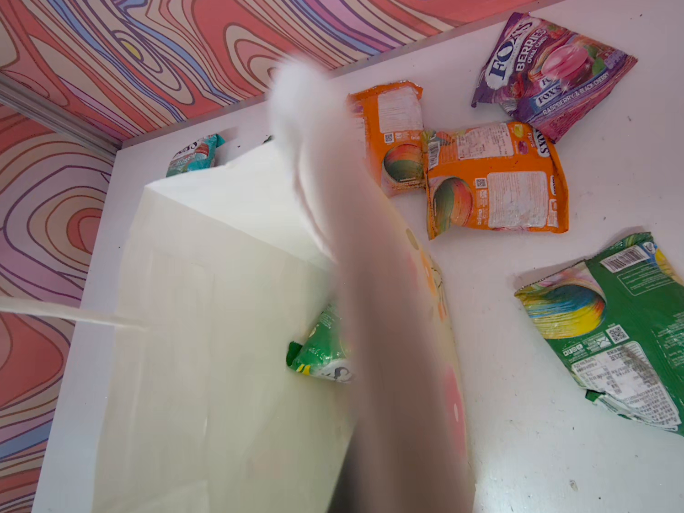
The vertical direction in the picture that takes the green pouch at (x=635, y=338) to the orange pouch at (x=494, y=174) is up.
To place the green pouch at (x=635, y=338) at the orange pouch at (x=494, y=174), the robot would have to move it horizontally to the left in the image.
